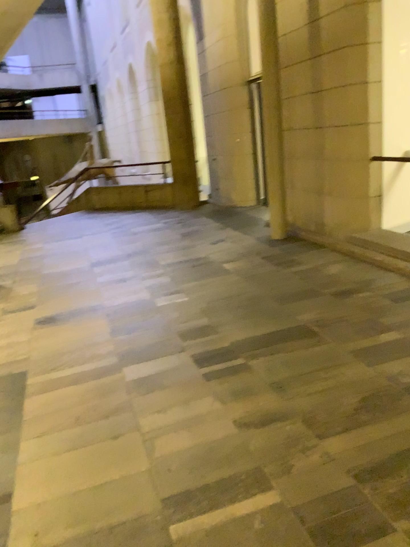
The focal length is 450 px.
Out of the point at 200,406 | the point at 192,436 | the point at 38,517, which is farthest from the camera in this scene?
the point at 200,406

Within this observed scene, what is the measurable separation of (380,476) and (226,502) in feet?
2.08

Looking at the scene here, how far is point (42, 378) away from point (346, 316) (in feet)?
7.13

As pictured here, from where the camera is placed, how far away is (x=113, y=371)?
2.96 m

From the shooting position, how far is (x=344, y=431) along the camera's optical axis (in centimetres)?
213

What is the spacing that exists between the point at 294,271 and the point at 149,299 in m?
1.44

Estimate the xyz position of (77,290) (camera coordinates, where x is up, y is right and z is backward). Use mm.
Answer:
(-236, -1300, -4648)

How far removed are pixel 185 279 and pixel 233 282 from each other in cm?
51

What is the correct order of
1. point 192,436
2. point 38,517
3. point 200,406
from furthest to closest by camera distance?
point 200,406
point 192,436
point 38,517

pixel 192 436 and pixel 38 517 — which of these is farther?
pixel 192 436

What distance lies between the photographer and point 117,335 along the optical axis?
3521 millimetres

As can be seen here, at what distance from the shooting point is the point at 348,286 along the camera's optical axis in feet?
12.8

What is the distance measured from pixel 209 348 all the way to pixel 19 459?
54.0 inches

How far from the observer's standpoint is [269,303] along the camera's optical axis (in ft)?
12.4

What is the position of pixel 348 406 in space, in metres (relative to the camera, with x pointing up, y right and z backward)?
(-0.71, 0.74, -2.32)

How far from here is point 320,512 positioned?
5.60ft

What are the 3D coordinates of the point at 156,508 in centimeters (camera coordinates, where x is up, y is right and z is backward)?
(-96, -19, -182)

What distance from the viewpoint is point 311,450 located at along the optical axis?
6.67 ft

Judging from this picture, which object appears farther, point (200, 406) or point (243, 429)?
point (200, 406)

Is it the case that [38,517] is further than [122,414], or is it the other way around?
[122,414]

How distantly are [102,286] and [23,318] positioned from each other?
88cm

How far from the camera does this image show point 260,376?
2.71m

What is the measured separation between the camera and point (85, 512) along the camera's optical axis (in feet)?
6.06
